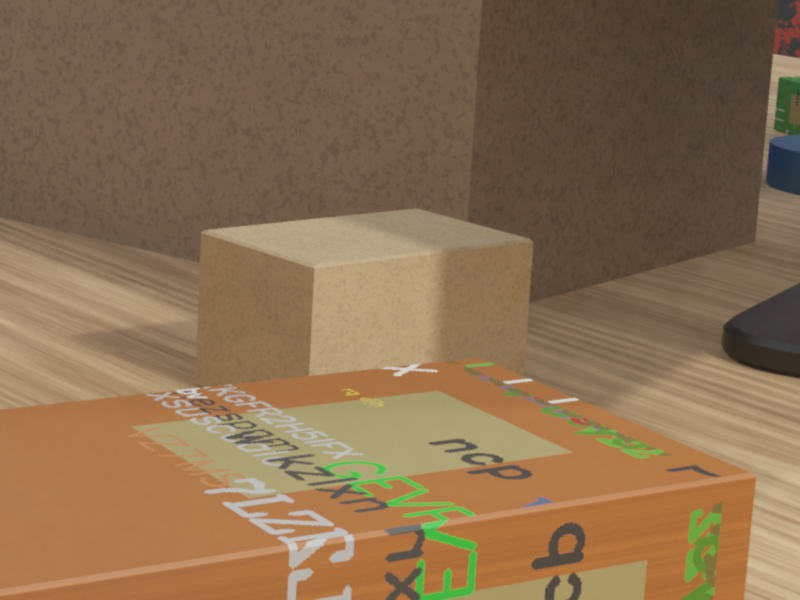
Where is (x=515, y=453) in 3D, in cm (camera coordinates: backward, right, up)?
(-42.7, 2.3, -3.0)

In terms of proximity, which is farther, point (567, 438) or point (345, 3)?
point (345, 3)

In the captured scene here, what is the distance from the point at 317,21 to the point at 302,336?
0.588 feet

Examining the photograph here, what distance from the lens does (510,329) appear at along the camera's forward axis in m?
0.602

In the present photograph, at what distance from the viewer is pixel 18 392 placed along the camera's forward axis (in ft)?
1.905

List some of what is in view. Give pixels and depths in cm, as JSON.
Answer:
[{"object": "box", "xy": [359, 296], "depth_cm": 56.2}]

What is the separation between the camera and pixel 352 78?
2.299 feet

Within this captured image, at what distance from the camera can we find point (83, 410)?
0.439 m

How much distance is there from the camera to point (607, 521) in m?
0.405

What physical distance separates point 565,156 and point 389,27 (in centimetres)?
7.7

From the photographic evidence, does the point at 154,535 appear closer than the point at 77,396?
Yes

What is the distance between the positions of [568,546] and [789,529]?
12.1cm

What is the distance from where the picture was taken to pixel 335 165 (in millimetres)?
710

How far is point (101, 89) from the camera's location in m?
0.768

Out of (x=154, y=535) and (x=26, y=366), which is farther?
(x=26, y=366)

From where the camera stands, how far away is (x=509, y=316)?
0.600 metres

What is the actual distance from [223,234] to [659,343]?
0.162m

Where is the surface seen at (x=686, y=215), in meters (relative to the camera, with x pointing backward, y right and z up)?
(-0.798, 0.105, 0.031)
